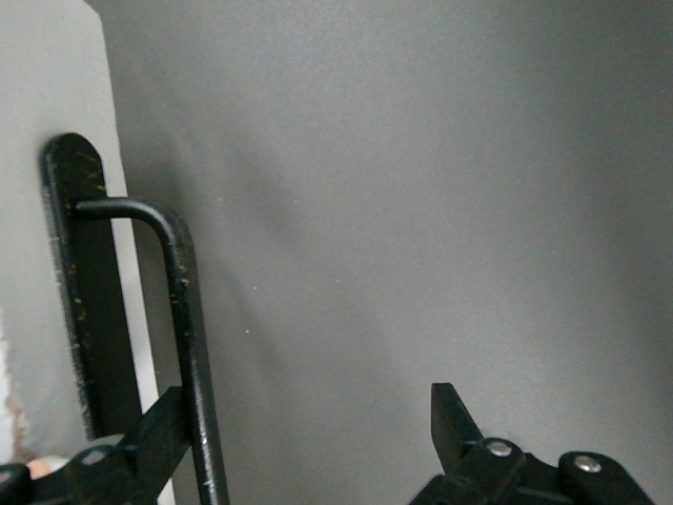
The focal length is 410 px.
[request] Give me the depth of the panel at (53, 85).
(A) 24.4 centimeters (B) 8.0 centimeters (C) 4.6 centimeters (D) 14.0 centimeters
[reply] D
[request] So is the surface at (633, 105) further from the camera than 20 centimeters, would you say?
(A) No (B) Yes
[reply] B
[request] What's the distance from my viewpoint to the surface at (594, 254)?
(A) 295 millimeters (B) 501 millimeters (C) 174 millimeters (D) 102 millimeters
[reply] A
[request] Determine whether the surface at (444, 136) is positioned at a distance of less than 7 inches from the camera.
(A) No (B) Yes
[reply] A
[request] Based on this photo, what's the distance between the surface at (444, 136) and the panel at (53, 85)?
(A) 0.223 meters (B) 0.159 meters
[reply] A
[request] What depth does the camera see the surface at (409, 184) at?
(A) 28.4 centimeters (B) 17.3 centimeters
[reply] A
